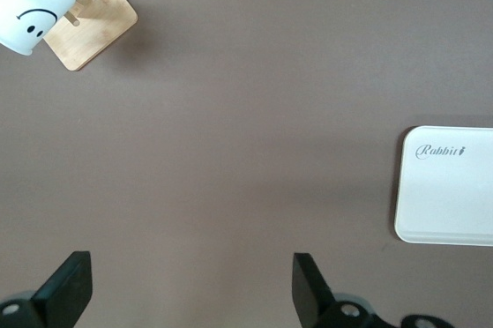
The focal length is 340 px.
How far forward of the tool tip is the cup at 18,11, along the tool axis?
18.8 centimeters
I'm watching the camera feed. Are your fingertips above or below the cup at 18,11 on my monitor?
below
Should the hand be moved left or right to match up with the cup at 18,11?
left
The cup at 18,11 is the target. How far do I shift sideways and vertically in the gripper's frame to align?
left by 18.4 centimeters; up by 17.7 centimeters
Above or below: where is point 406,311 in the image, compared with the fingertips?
below
